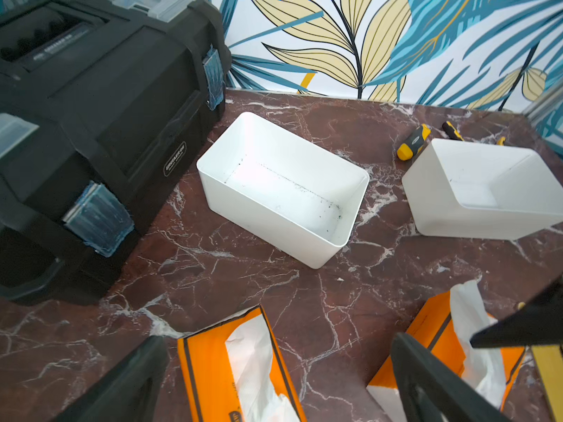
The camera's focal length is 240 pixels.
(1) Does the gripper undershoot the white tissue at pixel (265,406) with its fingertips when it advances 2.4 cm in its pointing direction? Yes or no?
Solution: Yes
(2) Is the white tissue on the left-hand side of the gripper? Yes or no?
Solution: Yes
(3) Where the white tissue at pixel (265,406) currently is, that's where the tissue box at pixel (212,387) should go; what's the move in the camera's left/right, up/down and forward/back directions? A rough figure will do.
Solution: 5 cm to the right, 1 cm down, 1 cm back
